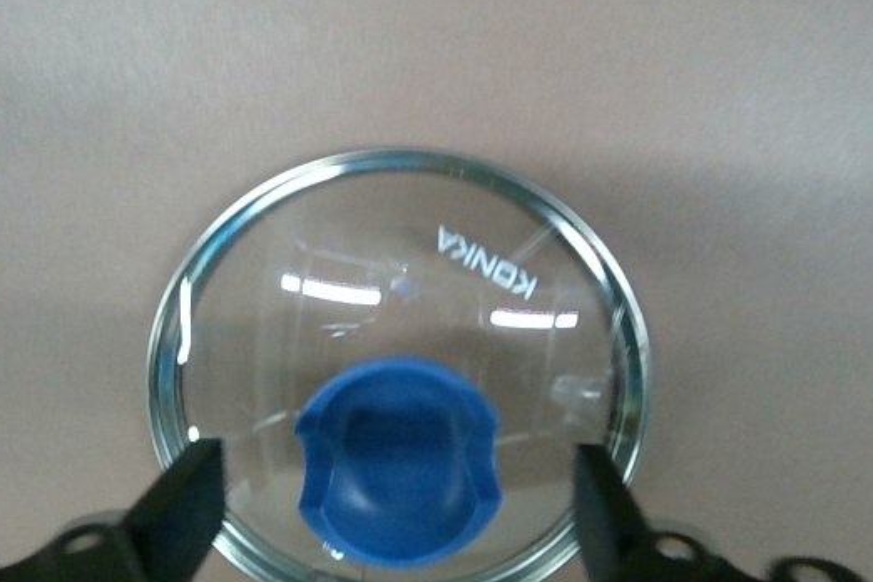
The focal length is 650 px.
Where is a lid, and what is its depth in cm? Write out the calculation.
Pixel: (400, 268)
Edge pixels: (147, 374), (647, 396)
Span in the image = √((647 - 147)² + (396 - 374)²) = 500 px
True span ≈ 17.6 cm
Depth = focal length · true span / span in the image = 650 · 17.6 / 500 = 22.9 cm
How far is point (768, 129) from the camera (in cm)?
22.0
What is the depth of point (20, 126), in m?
0.210
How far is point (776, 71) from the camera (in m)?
0.217
